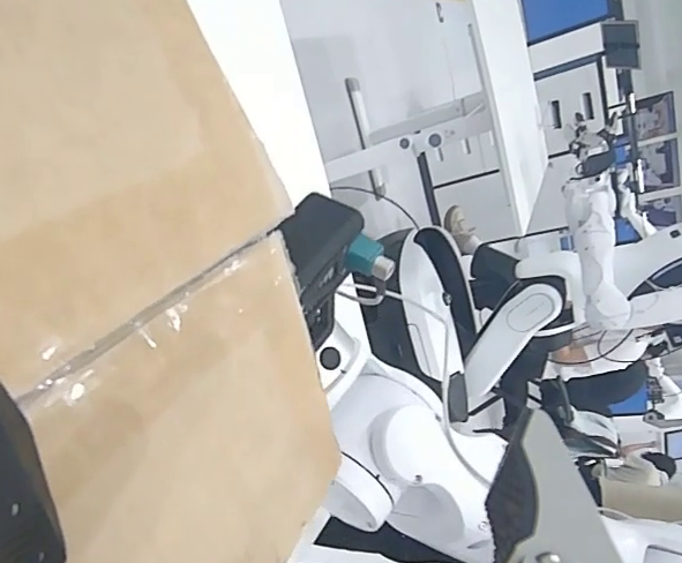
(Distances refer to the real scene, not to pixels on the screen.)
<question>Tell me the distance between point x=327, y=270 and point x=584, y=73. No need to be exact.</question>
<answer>Roughly 289 cm in a straight line.</answer>
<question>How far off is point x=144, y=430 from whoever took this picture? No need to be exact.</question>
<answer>That's 16 cm.</answer>
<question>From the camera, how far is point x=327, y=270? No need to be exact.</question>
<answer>Estimated at 25 cm.</answer>
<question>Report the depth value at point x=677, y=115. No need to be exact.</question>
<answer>Depth: 620 cm.</answer>
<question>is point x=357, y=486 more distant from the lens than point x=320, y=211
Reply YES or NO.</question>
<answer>YES</answer>
